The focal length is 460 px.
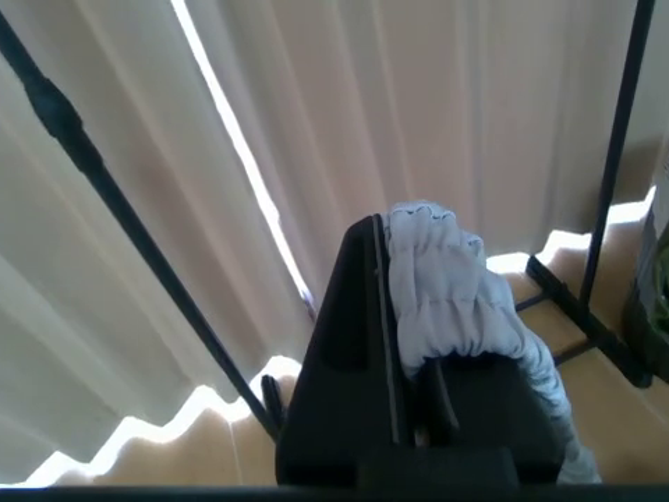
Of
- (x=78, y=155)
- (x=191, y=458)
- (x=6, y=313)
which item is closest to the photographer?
(x=78, y=155)

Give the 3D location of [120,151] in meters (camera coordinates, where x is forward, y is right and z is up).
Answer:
(0.709, -0.324, 0.153)

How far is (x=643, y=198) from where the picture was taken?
3.893 feet

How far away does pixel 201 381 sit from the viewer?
44.15 inches

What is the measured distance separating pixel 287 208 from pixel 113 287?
35.5 cm

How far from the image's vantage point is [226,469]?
1030 mm

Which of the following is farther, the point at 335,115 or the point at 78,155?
the point at 335,115

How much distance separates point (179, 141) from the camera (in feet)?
2.37

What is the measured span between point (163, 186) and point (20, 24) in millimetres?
280

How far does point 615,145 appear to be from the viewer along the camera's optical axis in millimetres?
734

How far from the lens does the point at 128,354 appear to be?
0.95m

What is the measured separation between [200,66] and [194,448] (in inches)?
33.64

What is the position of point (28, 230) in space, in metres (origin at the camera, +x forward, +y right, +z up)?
(0.724, -0.470, 0.032)

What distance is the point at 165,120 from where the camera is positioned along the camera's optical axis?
69.9 centimetres

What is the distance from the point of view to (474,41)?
75.8 cm

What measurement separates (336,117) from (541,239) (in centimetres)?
68.4

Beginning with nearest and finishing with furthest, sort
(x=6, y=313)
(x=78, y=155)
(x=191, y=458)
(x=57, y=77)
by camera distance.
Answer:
(x=78, y=155), (x=57, y=77), (x=6, y=313), (x=191, y=458)

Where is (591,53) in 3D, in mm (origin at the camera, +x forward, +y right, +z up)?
(843, 491, 378)

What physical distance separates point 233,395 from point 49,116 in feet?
2.72

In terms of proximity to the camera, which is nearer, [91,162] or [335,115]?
[91,162]

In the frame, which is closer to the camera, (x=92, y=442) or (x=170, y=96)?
(x=170, y=96)

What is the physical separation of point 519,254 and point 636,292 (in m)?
0.29

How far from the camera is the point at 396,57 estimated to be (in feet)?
2.44
